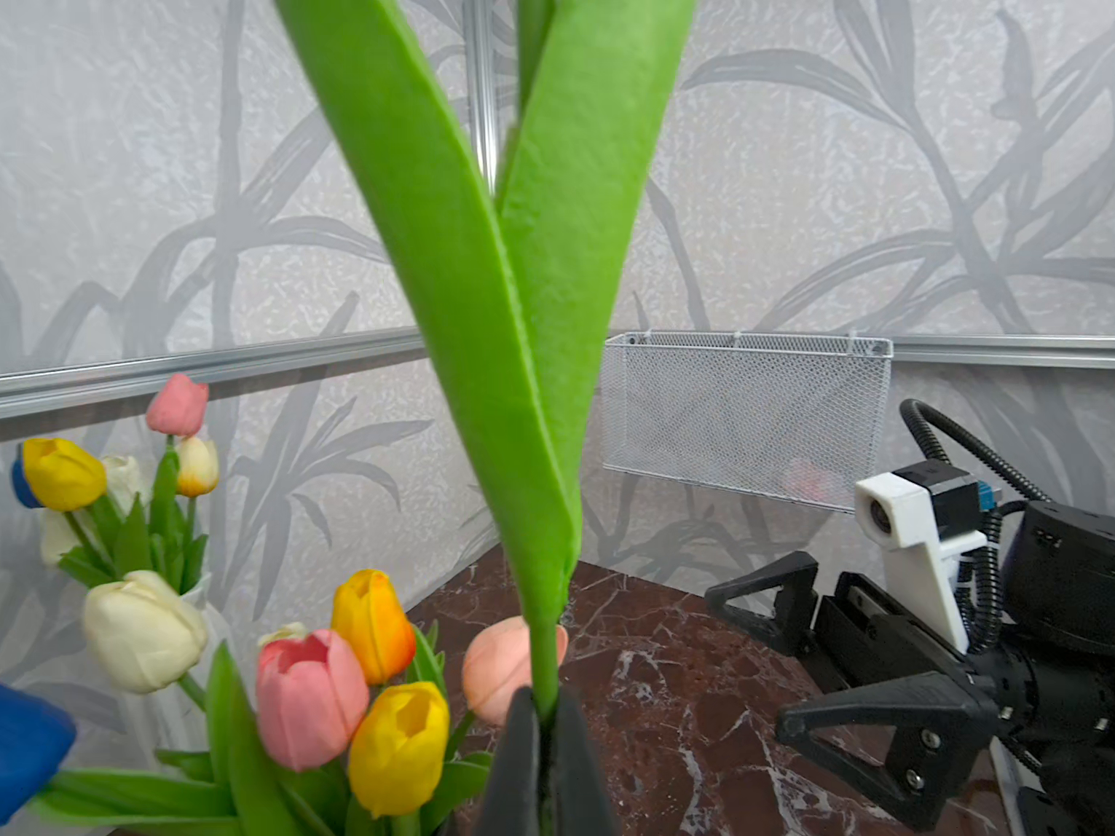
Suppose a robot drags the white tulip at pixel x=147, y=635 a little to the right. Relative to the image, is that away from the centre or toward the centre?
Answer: Toward the centre.
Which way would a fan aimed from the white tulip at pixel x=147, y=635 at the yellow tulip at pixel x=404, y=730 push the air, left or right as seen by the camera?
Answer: Right.
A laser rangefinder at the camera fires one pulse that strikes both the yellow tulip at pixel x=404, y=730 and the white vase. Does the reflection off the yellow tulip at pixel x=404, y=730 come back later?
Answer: No.
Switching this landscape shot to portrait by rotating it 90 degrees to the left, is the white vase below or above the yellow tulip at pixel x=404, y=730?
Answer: Below.
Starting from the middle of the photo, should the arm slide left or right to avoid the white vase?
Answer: Right.
